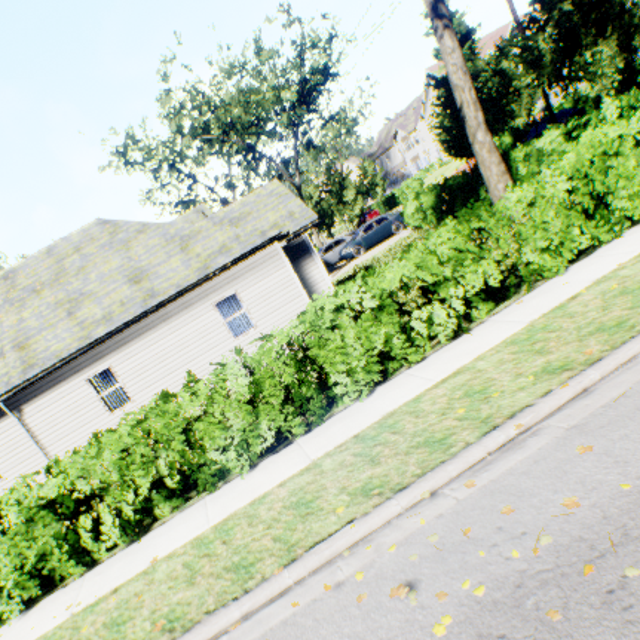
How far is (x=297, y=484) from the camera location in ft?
20.7

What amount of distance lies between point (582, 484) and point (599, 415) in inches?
42.3

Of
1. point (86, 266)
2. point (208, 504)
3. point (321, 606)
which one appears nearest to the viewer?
point (321, 606)

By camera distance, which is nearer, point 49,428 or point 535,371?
point 535,371

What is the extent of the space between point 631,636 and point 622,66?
2062 centimetres

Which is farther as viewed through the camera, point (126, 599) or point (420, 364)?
point (420, 364)

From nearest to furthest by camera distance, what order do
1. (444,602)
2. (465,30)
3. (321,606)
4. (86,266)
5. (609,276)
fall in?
(444,602) → (321,606) → (609,276) → (86,266) → (465,30)

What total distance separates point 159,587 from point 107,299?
12.9 m

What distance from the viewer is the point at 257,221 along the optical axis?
18.1 metres

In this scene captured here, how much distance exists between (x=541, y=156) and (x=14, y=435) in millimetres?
20538

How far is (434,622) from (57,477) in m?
5.91

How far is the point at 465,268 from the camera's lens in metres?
8.59

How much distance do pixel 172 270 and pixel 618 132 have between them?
42.3 feet

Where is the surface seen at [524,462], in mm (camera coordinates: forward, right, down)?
(4745, 2008, 1434)

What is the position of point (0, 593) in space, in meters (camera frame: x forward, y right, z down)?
(6.62, -5.03, 4.29)

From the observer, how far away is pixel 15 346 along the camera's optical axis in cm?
1581

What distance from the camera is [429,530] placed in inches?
174

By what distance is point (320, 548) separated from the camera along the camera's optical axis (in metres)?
4.75

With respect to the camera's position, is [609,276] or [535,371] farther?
[609,276]

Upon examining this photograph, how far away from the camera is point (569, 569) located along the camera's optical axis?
3374mm

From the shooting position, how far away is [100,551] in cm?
711

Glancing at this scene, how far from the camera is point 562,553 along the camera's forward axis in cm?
354

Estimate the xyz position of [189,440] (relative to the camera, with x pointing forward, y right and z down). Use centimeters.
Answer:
(810, -235, 216)
